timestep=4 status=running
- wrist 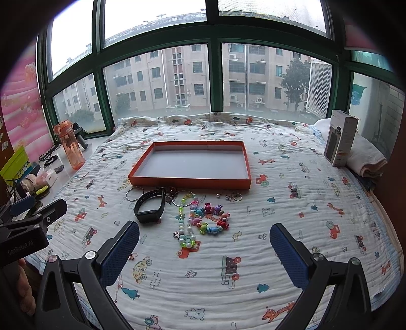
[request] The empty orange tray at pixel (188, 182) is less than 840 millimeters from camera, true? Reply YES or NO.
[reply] YES
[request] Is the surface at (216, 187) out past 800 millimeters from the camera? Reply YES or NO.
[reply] NO
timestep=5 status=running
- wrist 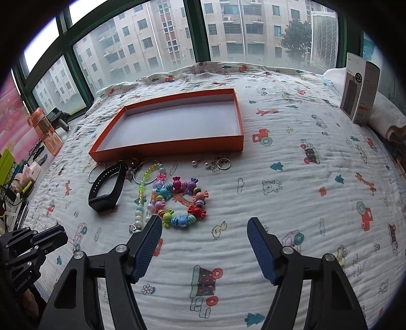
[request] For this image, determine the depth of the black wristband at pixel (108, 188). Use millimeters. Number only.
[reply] 227
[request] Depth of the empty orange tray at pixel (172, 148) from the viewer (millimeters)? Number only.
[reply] 235
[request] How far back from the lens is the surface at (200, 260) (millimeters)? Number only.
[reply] 143
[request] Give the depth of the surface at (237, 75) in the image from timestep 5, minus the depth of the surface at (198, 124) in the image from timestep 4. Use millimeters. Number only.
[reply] -220
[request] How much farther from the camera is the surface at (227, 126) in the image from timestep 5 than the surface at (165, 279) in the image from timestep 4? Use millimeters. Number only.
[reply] 75
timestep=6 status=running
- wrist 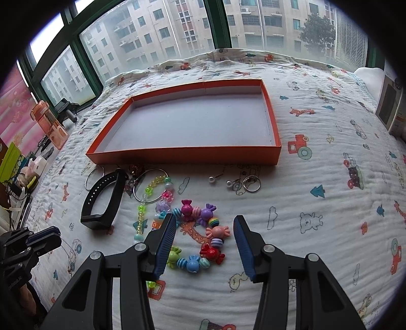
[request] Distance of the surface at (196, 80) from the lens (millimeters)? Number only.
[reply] 349
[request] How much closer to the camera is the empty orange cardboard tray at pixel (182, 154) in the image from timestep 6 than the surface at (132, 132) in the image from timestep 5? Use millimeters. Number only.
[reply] 142
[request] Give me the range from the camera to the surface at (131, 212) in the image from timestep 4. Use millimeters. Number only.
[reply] 308
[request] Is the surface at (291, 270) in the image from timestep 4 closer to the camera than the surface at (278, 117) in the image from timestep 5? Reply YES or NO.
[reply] YES
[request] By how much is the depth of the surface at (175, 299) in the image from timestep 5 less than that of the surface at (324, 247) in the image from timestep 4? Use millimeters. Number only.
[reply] 83
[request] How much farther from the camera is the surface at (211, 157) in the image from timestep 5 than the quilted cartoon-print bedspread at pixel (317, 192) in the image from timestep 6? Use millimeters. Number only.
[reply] 100
